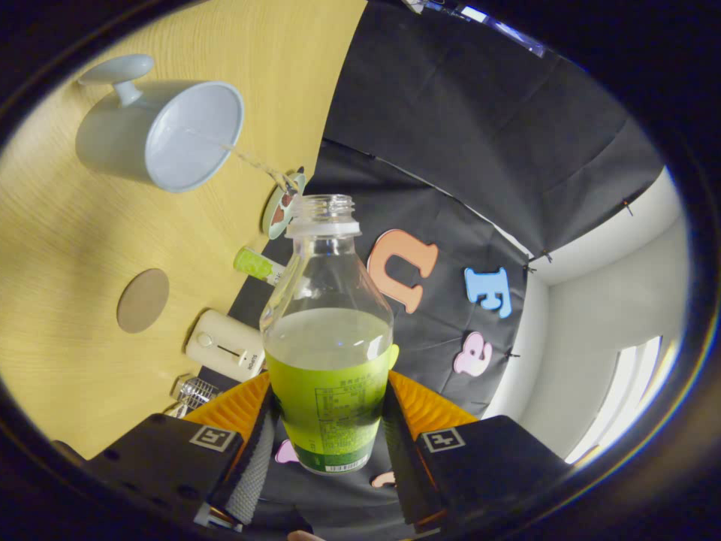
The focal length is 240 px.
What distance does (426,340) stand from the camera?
2.933 feet

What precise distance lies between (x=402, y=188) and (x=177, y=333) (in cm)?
94.7

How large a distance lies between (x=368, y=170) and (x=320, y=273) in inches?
36.33

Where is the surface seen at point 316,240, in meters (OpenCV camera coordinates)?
(-0.019, -0.015, 0.101)

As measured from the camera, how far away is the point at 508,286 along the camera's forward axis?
44.73 inches

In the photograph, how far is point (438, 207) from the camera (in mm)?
992

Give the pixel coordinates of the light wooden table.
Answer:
(49,248)

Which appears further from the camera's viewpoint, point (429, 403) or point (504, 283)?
point (504, 283)

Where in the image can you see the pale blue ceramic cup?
(161,131)

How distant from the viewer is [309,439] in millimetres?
99

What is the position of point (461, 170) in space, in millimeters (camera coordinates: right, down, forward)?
(442, -486, 883)

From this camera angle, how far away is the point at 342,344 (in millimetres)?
90

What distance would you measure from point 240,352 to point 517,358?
1482 millimetres

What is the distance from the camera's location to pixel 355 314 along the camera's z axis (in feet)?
0.32

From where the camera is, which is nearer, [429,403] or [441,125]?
[429,403]

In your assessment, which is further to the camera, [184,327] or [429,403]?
[184,327]

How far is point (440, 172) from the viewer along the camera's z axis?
0.93m

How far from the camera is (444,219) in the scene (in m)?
1.00

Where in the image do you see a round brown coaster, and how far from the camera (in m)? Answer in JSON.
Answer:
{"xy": [143, 300], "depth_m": 0.230}

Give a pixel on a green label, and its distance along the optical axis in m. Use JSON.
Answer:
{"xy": [329, 411], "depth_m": 0.091}

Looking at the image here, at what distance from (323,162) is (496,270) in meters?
1.00
